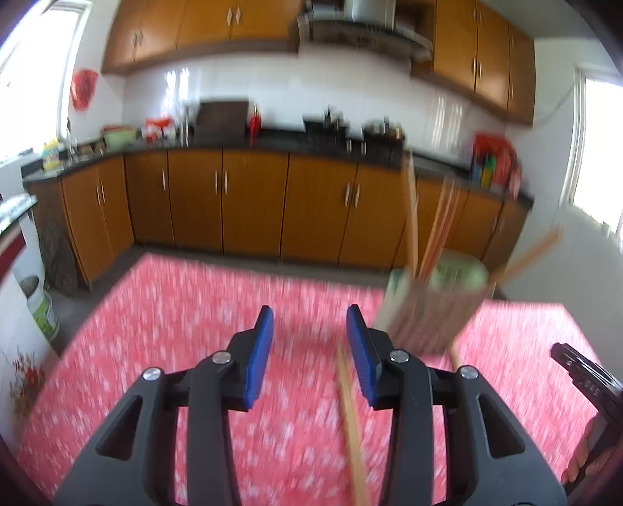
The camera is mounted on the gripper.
Determine the distance from pixel [382, 99] to pixel [396, 97]. (in m)
0.12 meters
Tell me which of pixel [401, 227] and pixel [148, 284] sits nearer to the lens.
pixel [148, 284]
In this picture, how far from the camera is pixel [301, 200] in m?
1.35 meters
Pixel [396, 97] vs pixel [179, 183]: how much deeper into the scene is the first in m?
0.21 meters
Which is farther from the spot the photo was taken from, pixel [110, 214] or pixel [382, 99]?
pixel [382, 99]
